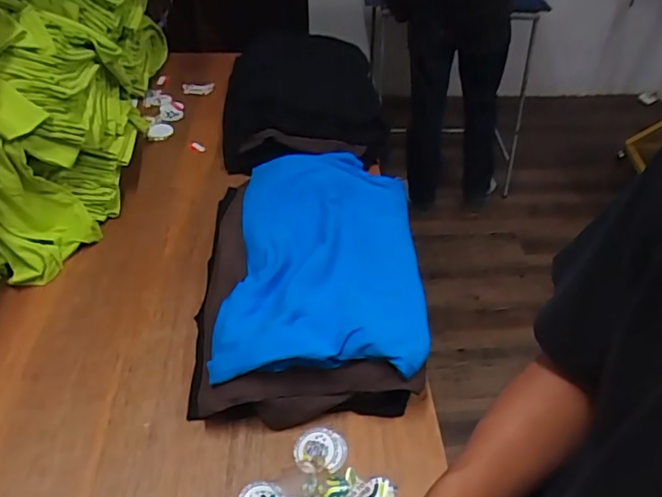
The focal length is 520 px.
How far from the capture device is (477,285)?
2.09 m

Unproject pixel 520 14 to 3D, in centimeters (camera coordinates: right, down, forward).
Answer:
(83.9, -103.8, 226.7)

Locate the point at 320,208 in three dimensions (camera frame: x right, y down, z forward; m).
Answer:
(-0.019, -0.079, 1.040)

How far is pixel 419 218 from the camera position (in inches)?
92.25

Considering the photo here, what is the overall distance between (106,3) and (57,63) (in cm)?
32.7

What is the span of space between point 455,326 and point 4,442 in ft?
4.84

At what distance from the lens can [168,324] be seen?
0.90 metres

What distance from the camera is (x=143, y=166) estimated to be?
1168 mm

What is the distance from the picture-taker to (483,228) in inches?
92.37

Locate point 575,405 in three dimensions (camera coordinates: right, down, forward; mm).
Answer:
(209, 134, 434)

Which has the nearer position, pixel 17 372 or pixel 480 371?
pixel 17 372

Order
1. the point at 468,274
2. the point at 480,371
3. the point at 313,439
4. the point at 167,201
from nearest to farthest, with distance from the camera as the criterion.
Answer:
the point at 313,439 → the point at 167,201 → the point at 480,371 → the point at 468,274

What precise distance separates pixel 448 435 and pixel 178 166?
112.2cm

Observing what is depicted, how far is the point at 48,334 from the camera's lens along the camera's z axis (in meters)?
0.86

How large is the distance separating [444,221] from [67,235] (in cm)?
170.2

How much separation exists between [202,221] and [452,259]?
1.33m

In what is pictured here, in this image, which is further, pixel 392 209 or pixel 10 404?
pixel 392 209

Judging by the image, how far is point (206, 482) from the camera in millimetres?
710

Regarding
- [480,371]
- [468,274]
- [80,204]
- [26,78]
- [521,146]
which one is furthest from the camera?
[521,146]

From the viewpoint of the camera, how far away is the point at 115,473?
71.5 centimetres

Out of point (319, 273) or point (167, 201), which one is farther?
point (167, 201)

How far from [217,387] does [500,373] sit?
1303 millimetres

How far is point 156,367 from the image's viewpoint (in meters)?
0.85
